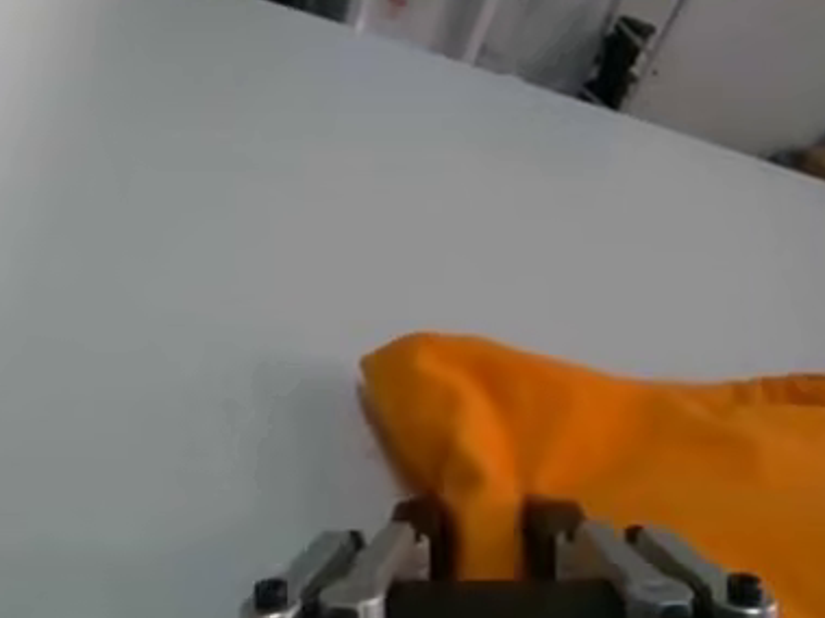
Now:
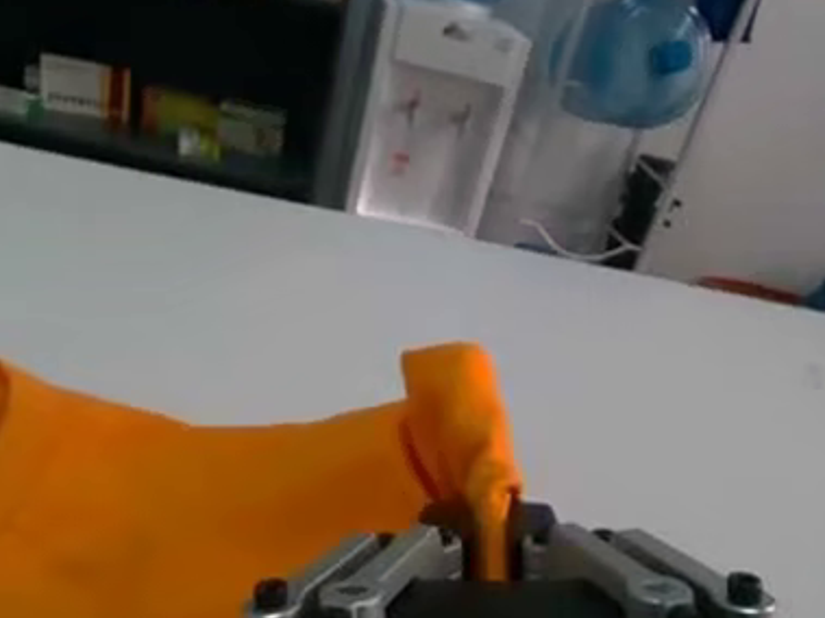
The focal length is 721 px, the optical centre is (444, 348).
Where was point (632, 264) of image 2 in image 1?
hidden
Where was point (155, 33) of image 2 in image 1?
out of view
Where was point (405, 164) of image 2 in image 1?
[401, 7]
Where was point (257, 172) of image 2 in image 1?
hidden
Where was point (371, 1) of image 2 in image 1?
out of view
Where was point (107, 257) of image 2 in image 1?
[318, 100]
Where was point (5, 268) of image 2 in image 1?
[244, 105]
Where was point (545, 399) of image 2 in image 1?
[706, 255]
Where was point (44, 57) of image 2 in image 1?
out of view
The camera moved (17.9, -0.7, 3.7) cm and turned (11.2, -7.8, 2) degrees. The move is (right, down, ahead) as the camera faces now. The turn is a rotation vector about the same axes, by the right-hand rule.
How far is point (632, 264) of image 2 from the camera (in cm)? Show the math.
Same point in image 1: hidden, so can't triangulate
Estimated depth ≈ 173.1 cm
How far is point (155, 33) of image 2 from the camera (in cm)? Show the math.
Same point in image 1: out of view, so can't triangulate
Estimated depth ≈ 156.4 cm
